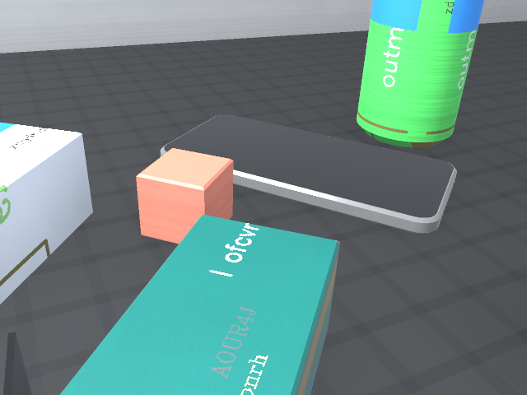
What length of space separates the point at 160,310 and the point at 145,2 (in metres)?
0.466

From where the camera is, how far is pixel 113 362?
0.110 meters

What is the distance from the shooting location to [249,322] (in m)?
0.122

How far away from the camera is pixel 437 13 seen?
0.267m

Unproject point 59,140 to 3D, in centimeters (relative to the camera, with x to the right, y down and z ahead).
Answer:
(-8.0, -2.3, 20.1)

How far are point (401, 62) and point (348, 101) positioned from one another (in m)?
0.100

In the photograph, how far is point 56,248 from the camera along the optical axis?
0.204 meters

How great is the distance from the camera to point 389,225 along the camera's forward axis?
228 mm

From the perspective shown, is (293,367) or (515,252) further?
(515,252)

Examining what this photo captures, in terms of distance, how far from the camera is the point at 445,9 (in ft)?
0.873

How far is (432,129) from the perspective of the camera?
30.0 centimetres

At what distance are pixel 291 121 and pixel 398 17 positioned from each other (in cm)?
9.6

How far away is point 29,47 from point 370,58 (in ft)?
1.152

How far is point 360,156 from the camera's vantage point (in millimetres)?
275

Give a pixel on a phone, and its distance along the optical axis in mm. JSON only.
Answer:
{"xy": [328, 171], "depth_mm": 258}

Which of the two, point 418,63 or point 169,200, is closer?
point 169,200

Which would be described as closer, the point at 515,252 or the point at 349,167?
the point at 515,252

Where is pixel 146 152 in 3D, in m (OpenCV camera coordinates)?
(-0.066, -0.025, 0.288)
